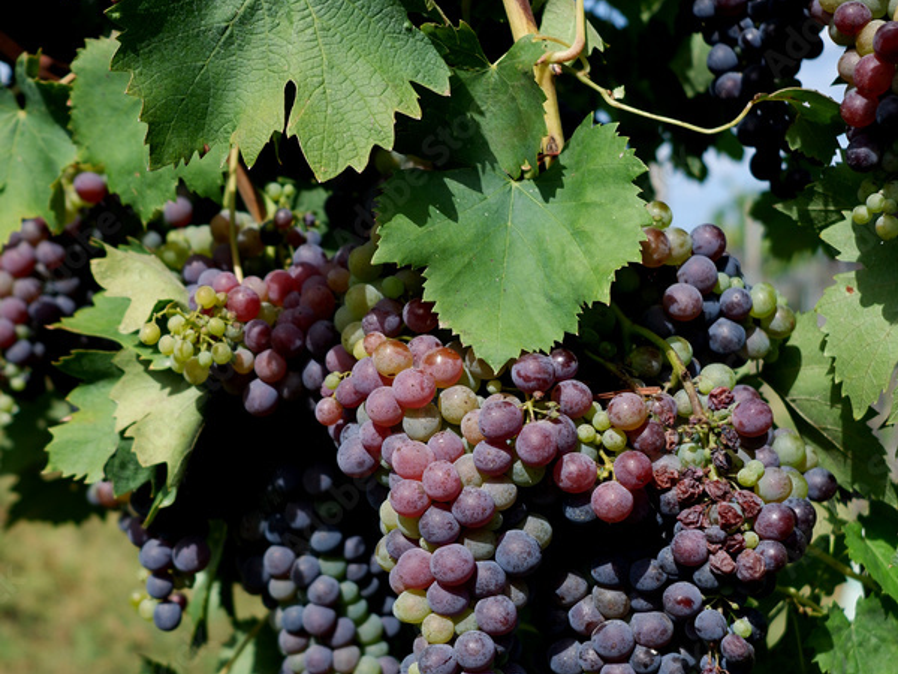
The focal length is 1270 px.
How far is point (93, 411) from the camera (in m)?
0.543
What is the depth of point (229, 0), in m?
0.437
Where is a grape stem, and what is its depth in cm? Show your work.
Location: (231, 210)
Endpoints: (231, 147), (238, 280)
Apparent size = sqrt((238 - 231)^2 + (280 - 147)^2) = 133 px
True size ≈ 5.5 cm
Depth = focal length * true size / apparent size = 1270 * 5.5 / 133 = 52.5 cm
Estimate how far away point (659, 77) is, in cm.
60.0
